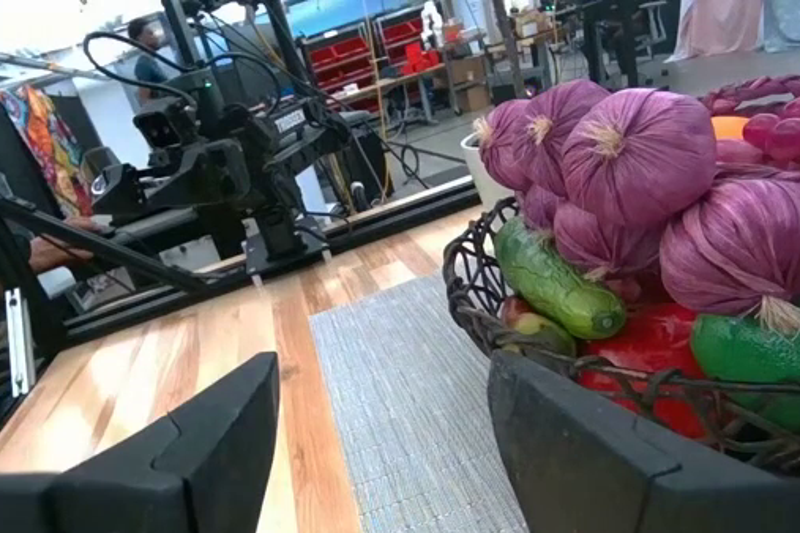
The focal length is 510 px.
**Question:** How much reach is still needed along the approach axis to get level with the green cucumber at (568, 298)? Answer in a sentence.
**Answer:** Along where the gripper points, the separation between its tips and the green cucumber at (568, 298) is 140 mm.

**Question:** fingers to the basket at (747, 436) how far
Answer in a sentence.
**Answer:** The distance separating the basket at (747, 436) from the fingertips is 168 mm.

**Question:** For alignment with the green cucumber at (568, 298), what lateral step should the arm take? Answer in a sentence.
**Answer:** Seen from the wrist camera, the green cucumber at (568, 298) is offset from the fingertips by 107 mm right.

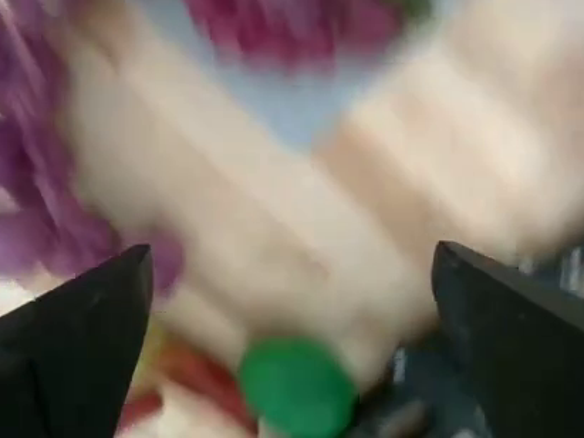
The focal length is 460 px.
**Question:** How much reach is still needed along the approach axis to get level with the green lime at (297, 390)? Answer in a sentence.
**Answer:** Along where the gripper points, the separation between its tips and the green lime at (297, 390) is 141 mm.

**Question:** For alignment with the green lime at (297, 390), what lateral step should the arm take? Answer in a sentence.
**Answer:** Seen from the wrist camera, the green lime at (297, 390) is offset from the fingertips by 23 mm right.

